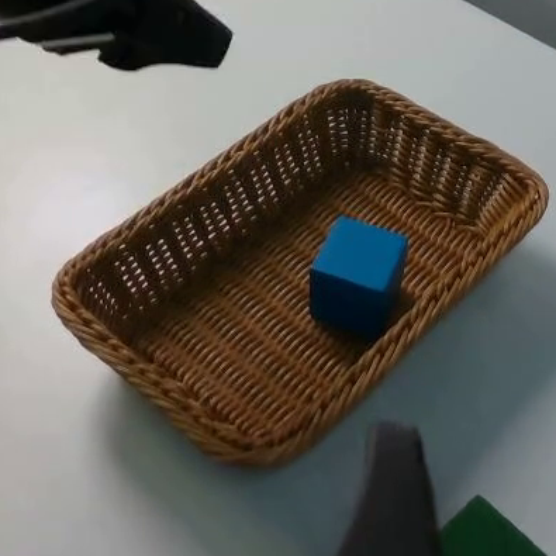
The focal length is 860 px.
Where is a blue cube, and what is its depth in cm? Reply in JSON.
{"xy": [359, 263], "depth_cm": 53.5}
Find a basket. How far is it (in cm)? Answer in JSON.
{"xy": [187, 299], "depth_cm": 58.8}
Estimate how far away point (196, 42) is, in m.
0.421
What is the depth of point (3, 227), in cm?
64.5
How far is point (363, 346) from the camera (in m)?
0.560
